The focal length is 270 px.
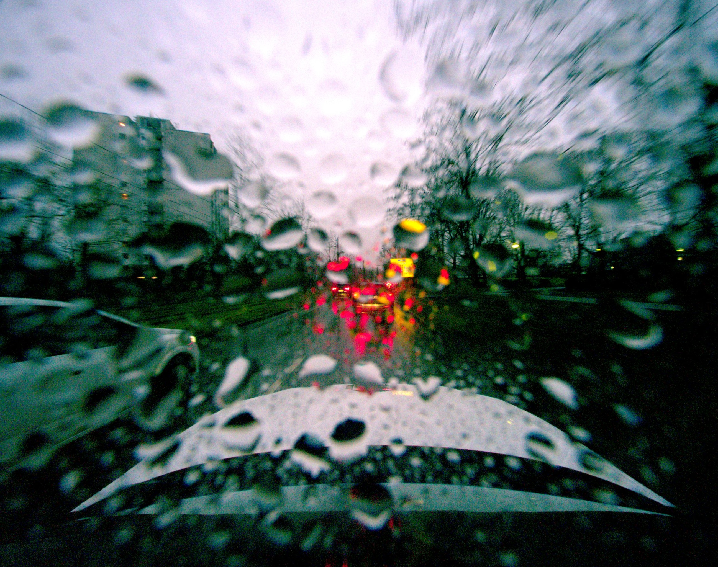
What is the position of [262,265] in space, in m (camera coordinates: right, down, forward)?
(-13.70, -2.19, 36.27)

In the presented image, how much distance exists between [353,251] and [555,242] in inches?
1052

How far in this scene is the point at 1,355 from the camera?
75.1 inches

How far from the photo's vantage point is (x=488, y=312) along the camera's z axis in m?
11.0

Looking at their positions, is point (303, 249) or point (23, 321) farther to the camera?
point (303, 249)

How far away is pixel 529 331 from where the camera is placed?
7.01 m

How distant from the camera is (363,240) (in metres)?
42.3

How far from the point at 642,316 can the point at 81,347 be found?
41.8 feet

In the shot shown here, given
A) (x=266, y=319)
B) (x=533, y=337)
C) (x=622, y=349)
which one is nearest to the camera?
(x=622, y=349)

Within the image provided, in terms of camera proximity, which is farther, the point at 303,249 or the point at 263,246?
the point at 263,246

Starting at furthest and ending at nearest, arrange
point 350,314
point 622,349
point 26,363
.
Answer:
point 350,314
point 622,349
point 26,363

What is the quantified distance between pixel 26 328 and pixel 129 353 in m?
0.85

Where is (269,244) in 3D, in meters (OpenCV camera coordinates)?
(-12.61, -5.03, 36.01)

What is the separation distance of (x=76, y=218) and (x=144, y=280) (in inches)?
367

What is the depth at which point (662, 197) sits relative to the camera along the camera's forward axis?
2135 cm

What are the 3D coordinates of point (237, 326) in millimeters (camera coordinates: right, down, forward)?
(-4638, 1628, 9837)

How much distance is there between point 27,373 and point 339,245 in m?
34.4

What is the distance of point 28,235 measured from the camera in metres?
21.5

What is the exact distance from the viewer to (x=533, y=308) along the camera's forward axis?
38.1 feet

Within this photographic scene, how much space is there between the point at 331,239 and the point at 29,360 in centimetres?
3451

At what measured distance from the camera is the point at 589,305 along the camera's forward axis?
11.9m

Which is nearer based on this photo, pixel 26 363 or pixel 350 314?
pixel 26 363

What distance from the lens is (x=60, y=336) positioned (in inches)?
90.0
